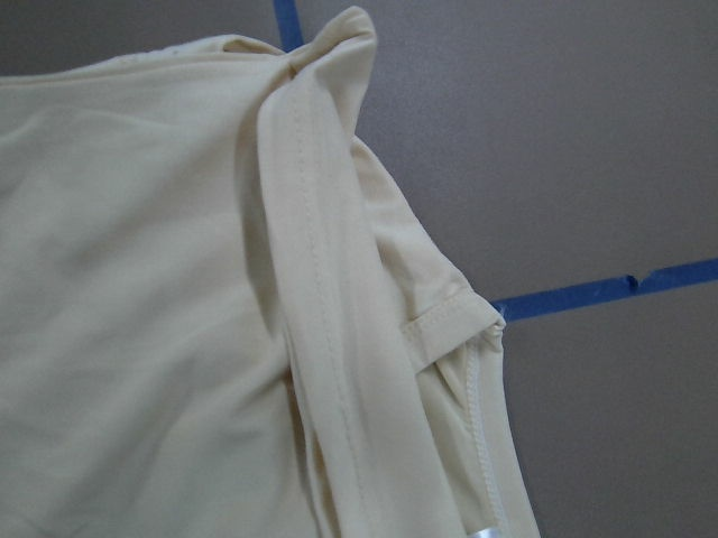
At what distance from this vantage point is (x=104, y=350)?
7.52 inches

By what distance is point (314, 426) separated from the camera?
191mm

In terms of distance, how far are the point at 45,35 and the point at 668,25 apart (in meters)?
0.30

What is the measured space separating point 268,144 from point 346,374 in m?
0.09

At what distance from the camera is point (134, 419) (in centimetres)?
18.7

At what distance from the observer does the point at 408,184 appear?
23.1 cm

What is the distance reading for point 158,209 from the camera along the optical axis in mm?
205

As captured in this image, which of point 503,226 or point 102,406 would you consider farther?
point 503,226

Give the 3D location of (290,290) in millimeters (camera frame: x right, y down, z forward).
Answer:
(-26, 9, 193)

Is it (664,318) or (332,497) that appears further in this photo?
(664,318)

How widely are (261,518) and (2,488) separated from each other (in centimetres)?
9.0

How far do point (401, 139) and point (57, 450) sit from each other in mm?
183

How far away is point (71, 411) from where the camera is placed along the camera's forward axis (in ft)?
0.61

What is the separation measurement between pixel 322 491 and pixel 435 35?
0.687ft

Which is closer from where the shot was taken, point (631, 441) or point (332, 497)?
point (332, 497)

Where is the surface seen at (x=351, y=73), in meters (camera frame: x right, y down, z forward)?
(-0.004, -0.080, 0.213)

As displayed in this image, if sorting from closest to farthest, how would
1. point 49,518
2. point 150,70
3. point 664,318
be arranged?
point 49,518
point 150,70
point 664,318

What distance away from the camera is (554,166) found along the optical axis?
0.24m

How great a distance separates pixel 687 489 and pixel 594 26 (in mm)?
221

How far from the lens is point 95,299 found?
195mm

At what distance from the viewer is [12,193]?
0.20 metres

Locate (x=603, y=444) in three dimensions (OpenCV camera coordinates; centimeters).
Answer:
(10.1, 7.4, 21.6)

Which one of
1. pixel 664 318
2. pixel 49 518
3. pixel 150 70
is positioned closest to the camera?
pixel 49 518
